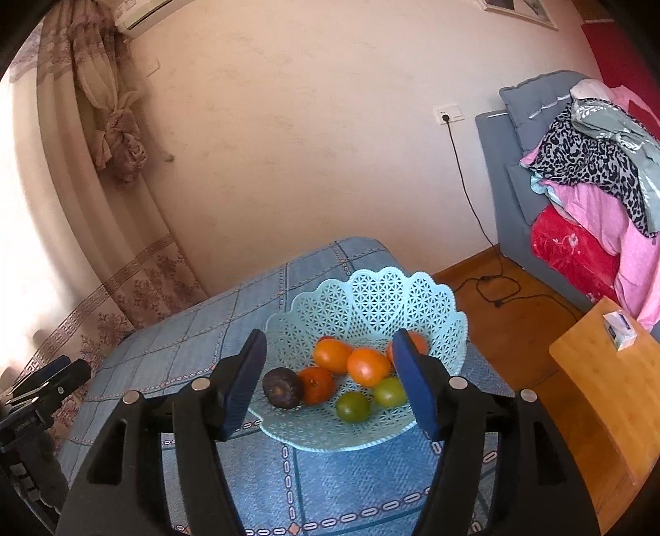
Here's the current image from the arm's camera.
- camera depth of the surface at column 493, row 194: 119.4 centimetres
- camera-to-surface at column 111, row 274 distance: 66.0 centimetres
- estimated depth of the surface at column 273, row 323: 28.9 centimetres
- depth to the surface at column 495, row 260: 134.9 centimetres
